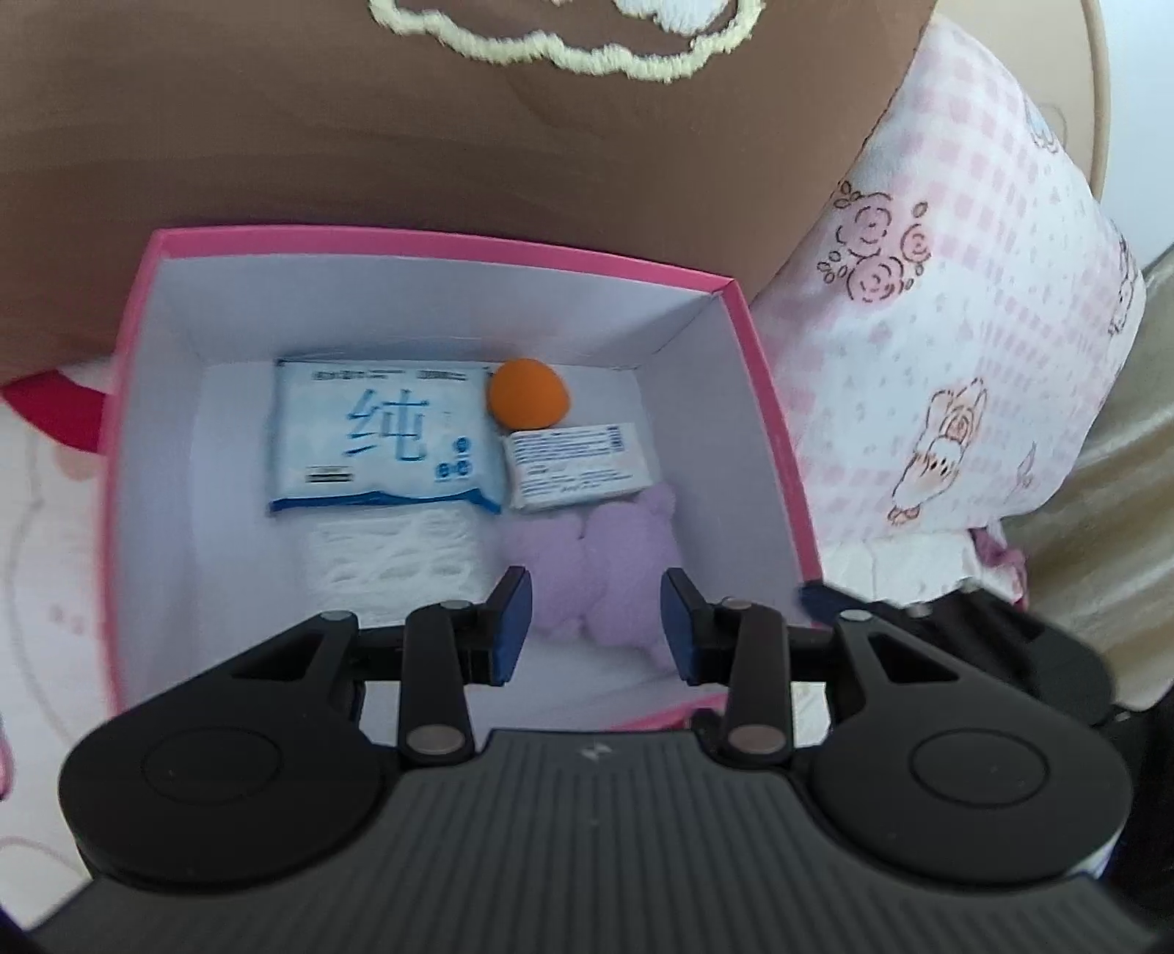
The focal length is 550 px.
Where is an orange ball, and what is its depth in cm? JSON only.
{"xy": [528, 392], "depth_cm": 29.4}
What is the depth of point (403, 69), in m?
0.159
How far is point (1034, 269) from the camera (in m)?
0.313
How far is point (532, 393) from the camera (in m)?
0.295
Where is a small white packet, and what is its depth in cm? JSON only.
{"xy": [576, 465], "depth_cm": 30.1}
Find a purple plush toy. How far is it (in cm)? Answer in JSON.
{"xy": [597, 561], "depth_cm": 27.4}
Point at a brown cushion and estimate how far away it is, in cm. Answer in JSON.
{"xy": [367, 147], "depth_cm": 17.7}
